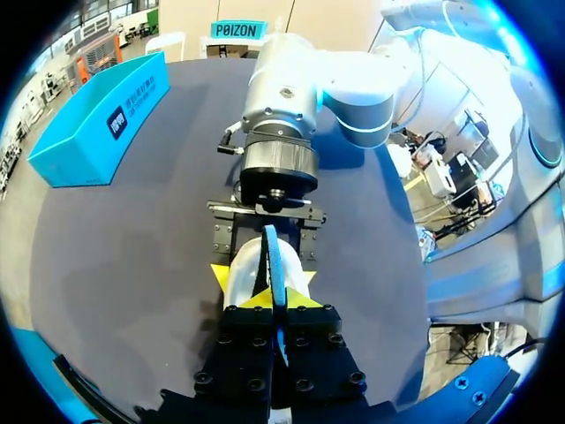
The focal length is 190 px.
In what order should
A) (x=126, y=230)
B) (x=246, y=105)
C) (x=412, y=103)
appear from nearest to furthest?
(x=246, y=105) < (x=126, y=230) < (x=412, y=103)

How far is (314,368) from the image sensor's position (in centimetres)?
5.1

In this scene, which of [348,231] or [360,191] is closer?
[348,231]

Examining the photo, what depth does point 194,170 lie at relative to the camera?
0.957 feet

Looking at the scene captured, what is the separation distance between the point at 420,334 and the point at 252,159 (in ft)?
1.379

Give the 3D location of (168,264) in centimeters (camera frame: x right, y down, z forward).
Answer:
(-15.9, 6.8, 22.3)

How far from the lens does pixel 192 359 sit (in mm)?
174

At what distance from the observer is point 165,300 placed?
20.1 cm

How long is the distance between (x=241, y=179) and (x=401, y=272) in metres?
0.318

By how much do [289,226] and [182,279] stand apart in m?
0.175

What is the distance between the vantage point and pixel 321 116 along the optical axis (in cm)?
42.8

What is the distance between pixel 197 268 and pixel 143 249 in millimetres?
95

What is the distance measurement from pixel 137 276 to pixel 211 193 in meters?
0.176

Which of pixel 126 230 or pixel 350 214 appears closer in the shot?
pixel 126 230

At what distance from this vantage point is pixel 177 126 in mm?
330

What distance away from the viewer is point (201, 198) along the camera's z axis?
0.274 metres

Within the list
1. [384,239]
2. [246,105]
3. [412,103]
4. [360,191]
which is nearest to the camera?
[246,105]

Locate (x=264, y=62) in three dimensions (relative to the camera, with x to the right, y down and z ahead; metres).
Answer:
(-0.022, -0.209, 0.188)

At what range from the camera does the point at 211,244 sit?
0.249 meters

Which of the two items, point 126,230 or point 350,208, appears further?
point 350,208

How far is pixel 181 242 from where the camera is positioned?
0.240 metres

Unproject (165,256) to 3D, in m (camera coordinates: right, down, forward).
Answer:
(-0.165, 0.057, 0.226)

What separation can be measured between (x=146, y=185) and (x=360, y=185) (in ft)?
1.324
